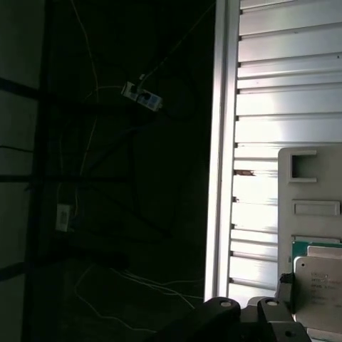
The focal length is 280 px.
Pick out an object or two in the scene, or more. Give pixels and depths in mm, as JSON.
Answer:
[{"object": "cpu", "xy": [340, 295], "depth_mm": 136}, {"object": "ribbed metal table", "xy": [322, 71], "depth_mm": 310}]

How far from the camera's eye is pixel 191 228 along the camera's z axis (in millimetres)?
1174

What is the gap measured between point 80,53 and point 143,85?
408mm

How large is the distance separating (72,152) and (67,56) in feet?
1.597

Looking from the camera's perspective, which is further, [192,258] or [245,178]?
[192,258]

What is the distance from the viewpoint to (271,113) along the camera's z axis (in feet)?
1.087

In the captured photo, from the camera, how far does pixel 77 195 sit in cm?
142.9

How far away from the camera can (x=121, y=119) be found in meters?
1.334

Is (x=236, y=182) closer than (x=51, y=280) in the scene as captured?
Yes

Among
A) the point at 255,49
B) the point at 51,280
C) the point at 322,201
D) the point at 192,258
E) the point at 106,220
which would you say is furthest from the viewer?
the point at 51,280

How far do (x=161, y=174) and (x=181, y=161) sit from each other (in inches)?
4.26

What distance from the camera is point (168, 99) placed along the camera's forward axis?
4.061 ft

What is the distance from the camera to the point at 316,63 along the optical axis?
31.2 cm

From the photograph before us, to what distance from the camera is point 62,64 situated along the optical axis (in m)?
1.489

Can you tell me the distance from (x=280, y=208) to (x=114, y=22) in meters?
1.345

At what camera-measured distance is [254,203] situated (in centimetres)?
33.5

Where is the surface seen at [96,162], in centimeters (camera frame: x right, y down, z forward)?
(-35.5, -3.9, 138.8)

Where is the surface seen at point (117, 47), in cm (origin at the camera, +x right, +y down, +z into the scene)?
(-25.1, -58.0, 135.3)
